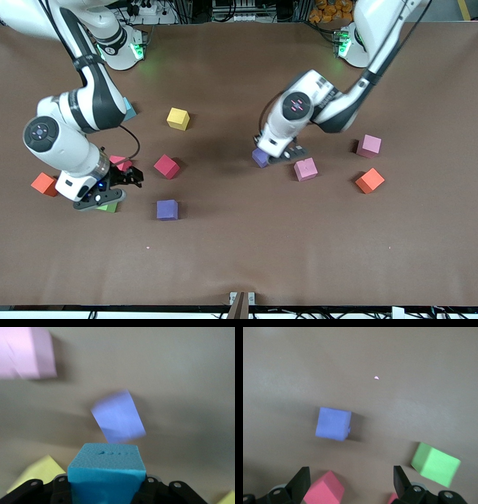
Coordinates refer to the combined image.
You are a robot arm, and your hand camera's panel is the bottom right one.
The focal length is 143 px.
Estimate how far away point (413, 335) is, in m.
0.34
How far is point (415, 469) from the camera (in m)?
0.34
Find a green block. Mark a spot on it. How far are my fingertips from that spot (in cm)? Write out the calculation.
Where the fingertips would meet: pixel (351, 468), depth ≈ 16.4 cm
Green block: pixel (435, 463), depth ≈ 28.0 cm
Forward = object depth − fingertip depth = 28.0 − 16.4 = 11.6 cm
Right of the fingertips ≈ 15.8 cm
Down from the fingertips ≈ 3.5 cm
Straight-line distance = √(forward² + right² + down²) = √(11.6² + 15.8² + 3.5²) = 19.9 cm
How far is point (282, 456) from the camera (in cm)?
36.5
